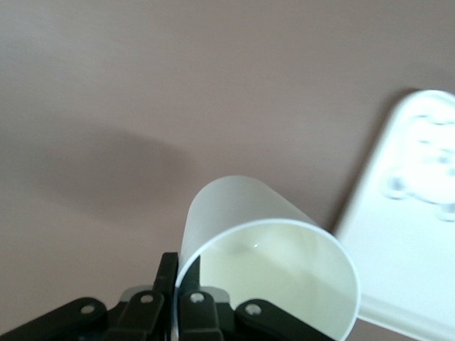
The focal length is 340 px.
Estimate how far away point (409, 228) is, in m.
0.32
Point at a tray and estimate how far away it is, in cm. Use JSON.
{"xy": [426, 223], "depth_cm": 31.8}
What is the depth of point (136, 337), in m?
0.09
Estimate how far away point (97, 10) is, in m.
0.28
